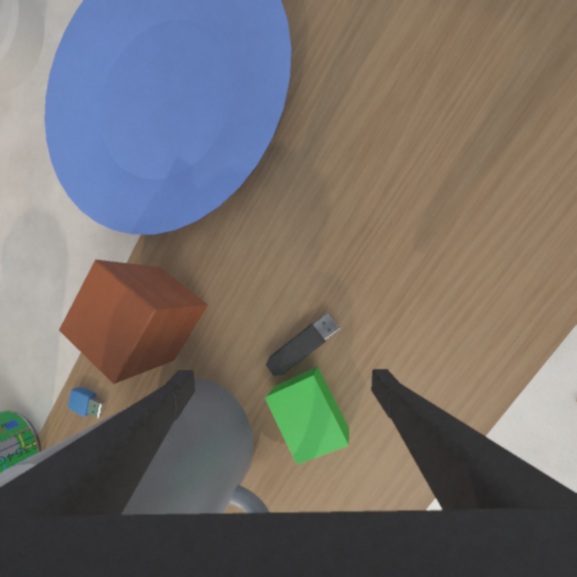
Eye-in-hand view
> is the block located at (x=308, y=416) closer than 0.08 meters to the camera
Answer yes or no.
No
> Can you tell me which is farther away, the cube located at (x=130, y=318) or the plate located at (x=164, y=106)? Use a full sentence.
When the cube located at (x=130, y=318) and the plate located at (x=164, y=106) are compared by camera distance, the farther is the plate.
> Please determine how far apart the USB stick located at (x=302, y=345) and the cube located at (x=130, y=318) are. Use a full sentence.
From the USB stick located at (x=302, y=345) to the cube located at (x=130, y=318) it is 0.10 meters.
> Which is farther from the spot the photo was taken from, the point at (x=517, y=252) or the point at (x=53, y=279)? Use a full sentence.
Out of the point at (x=517, y=252) and the point at (x=53, y=279), the one further from the camera is the point at (x=53, y=279).
> How far is the block located at (x=308, y=416) located from the plate located at (x=164, y=106)? Use a full sentence.
Going straight from the block located at (x=308, y=416) to the plate located at (x=164, y=106) covers 0.24 meters.
